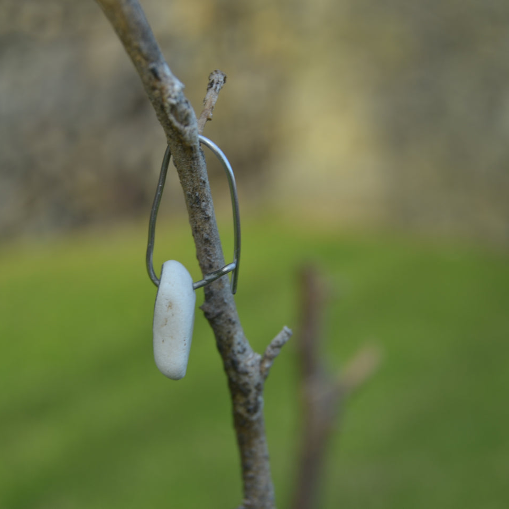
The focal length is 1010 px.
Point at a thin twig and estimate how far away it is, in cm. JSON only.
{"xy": [211, 97], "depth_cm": 18.2}
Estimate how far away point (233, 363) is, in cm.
19.2
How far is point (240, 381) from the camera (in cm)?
19.5
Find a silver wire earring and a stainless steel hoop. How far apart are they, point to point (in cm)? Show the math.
Silver wire earring: at (182, 281), depth ≈ 19.2 cm
Stainless steel hoop: at (236, 222), depth ≈ 19.7 cm
Gap in the image plane ≈ 1.6 cm
Depth gap = 19.7 - 19.2 = 0.5 cm
Straight-line distance = sqrt(gap in the image plane^2 + depth gap^2) = sqrt(1.6^2 + 0.5^2) = 1.7 cm
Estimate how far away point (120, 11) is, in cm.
15.7
